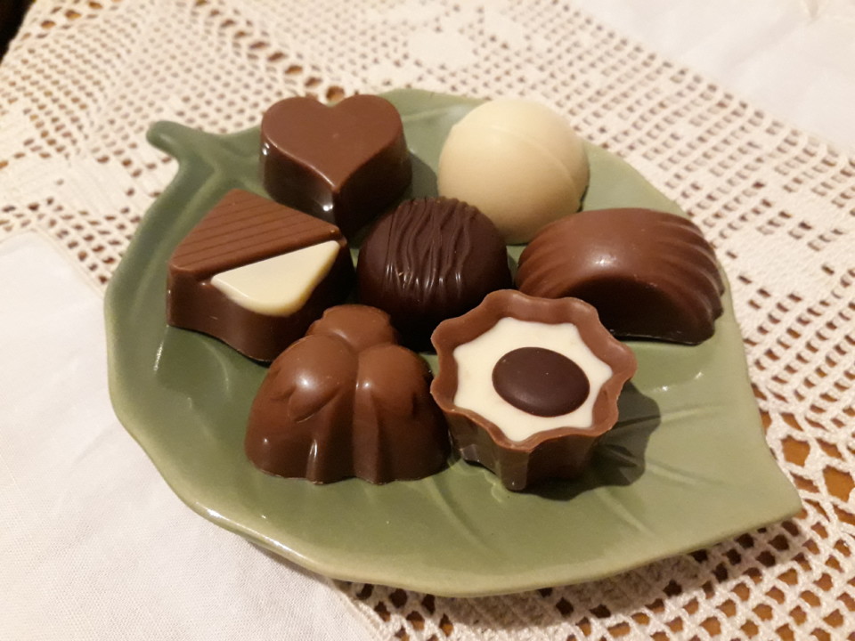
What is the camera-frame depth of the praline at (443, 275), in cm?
12.5
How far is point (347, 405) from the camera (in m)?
0.099
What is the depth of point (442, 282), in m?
0.116
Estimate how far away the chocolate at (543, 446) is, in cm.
10.5
